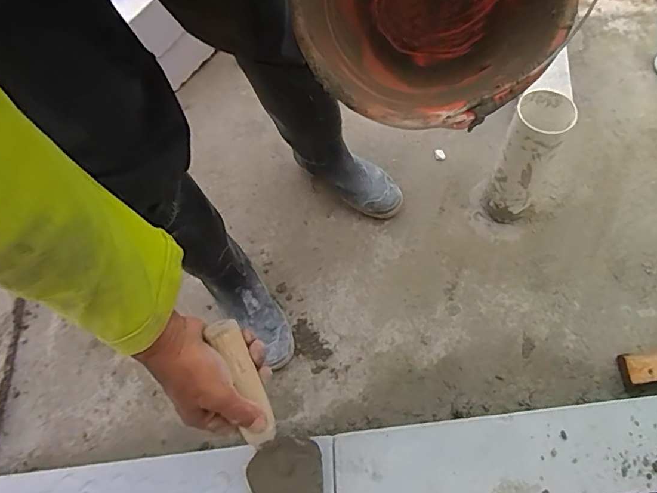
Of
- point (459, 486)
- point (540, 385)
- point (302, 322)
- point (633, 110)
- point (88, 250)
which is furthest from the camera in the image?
point (633, 110)

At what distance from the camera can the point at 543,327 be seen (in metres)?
0.79

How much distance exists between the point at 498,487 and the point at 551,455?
0.07m

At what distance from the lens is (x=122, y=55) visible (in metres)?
0.49

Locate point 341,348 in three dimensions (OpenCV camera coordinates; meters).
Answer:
(0.026, 0.178, 0.821)

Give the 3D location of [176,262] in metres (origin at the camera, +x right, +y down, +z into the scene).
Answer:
(-0.125, 0.014, 0.425)

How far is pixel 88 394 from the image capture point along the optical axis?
85.2 centimetres

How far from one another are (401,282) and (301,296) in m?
0.18

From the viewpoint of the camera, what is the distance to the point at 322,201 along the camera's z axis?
956mm

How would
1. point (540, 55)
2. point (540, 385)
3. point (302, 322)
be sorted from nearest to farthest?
point (540, 55) < point (540, 385) < point (302, 322)

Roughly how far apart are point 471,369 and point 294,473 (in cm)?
38.5

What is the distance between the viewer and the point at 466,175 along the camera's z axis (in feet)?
3.08

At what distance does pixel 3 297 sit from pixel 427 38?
2.756 feet

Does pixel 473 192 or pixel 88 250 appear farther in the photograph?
pixel 473 192

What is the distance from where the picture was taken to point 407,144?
1000mm

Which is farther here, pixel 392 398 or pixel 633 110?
pixel 633 110

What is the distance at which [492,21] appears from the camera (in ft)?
1.79

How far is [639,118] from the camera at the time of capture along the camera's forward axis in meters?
0.94

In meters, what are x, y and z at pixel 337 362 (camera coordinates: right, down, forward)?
(0.019, 0.199, 0.813)

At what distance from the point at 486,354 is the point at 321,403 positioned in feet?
0.95

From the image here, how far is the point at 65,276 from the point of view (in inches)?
13.18

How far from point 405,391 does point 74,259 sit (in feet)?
1.90

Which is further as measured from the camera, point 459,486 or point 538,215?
point 538,215
